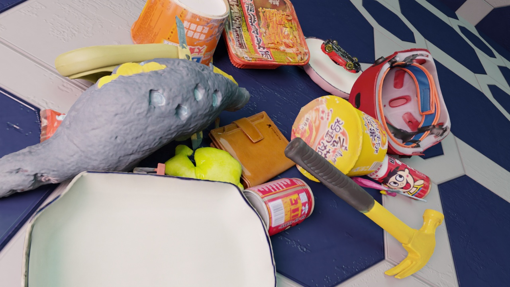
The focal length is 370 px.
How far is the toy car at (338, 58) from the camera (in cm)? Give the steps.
Opposite edges: (323, 41), (359, 71)
Real size ≈ 10.7 cm
Apparent size = √((359 - 323)² + (71 - 41)²) = 47 px
Depth = focal length · real size / apparent size = 370 · 10.7 / 47 = 84.2 cm
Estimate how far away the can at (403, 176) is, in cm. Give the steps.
Opposite edges: (379, 166), (428, 192)
Real size ≈ 10.7 cm
Apparent size = √((428 - 379)² + (192 - 166)²) = 55 px
Depth = focal length · real size / apparent size = 370 · 10.7 / 55 = 72.0 cm
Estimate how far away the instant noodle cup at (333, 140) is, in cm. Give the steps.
Opposite edges: (301, 108), (382, 161)
Real size ≈ 16.3 cm
Apparent size = √((382 - 301)² + (161 - 108)²) = 97 px
Depth = focal length · real size / apparent size = 370 · 16.3 / 97 = 62.2 cm
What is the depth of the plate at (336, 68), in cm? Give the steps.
Opposite edges: (305, 40), (362, 71)
Real size ≈ 15.1 cm
Apparent size = √((362 - 305)² + (71 - 40)²) = 65 px
Depth = focal length · real size / apparent size = 370 · 15.1 / 65 = 86.0 cm
